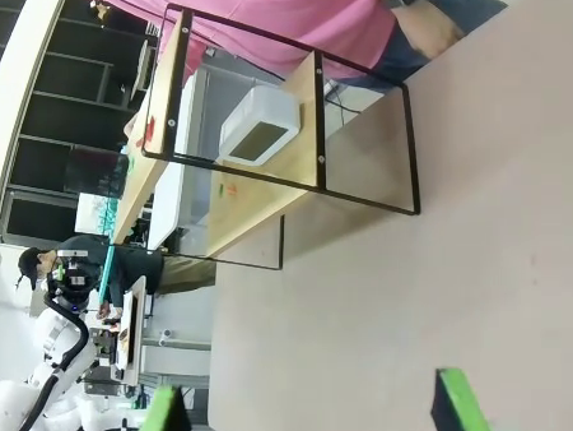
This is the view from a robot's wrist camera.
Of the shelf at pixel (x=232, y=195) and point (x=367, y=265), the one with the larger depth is the shelf at pixel (x=232, y=195).
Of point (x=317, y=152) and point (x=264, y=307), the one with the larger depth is point (x=264, y=307).
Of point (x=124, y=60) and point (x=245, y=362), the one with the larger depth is point (x=124, y=60).
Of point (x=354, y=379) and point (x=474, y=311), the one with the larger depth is point (x=354, y=379).
